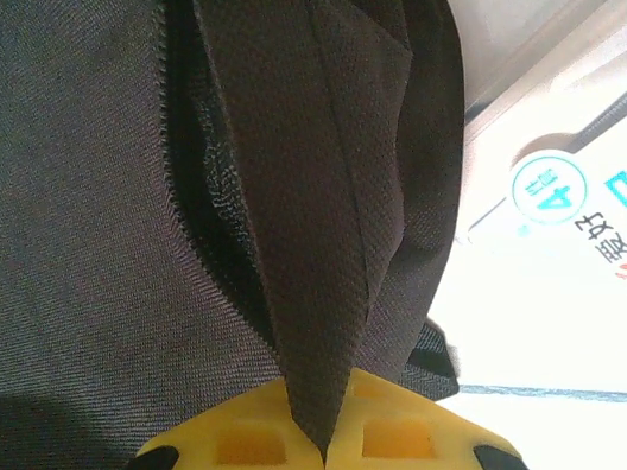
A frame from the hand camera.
Query: Estimate the true distance between the spot at pixel (81, 163) and the spot at pixel (508, 125). In millimeters, please. No need to be exact. Tell me briefly.
Result: About 149 mm apart.
Query: Which one's nearer, the spot at pixel (543, 469) or the spot at pixel (602, 70)? Answer in a sentence.
Result: The spot at pixel (602, 70) sits closer.
Query: Is the spot at pixel (508, 125) less than 80 mm away from where the picture was taken? True or false?
Result: False.
Query: Which is further into the scene, the spot at pixel (165, 455) or the spot at pixel (81, 163)? Tell me briefly.
Result: Probably the spot at pixel (81, 163).
Query: What's the length of the vector from the spot at pixel (165, 455) to the spot at pixel (426, 381) in millimeters? No need to be exact. Tell me briefly.
Result: 128 mm or so.
Query: Can you see whether the spot at pixel (426, 381) or the spot at pixel (431, 94) is farther from the camera? Answer in a sentence.
Result: The spot at pixel (426, 381) is further away.
Query: Taking depth into account, what's the distance between the spot at pixel (543, 469) and the spot at pixel (602, 70) in millimeters? No need to be exact. Tell me briefly.
Result: Approximately 138 mm.
